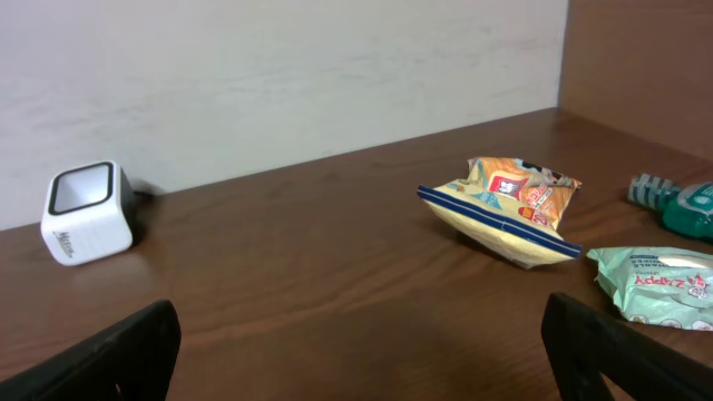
Depth to the yellow snack bag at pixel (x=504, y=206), please. Answer in millimetres. Write numbers in words.

three hundred thirty-eight millimetres

Left or right of the claw is the teal packet?

right

What's the approach-axis offset to the teal packet from the fingertips in millimetres? Write numbers in words.

one hundred forty-seven millimetres

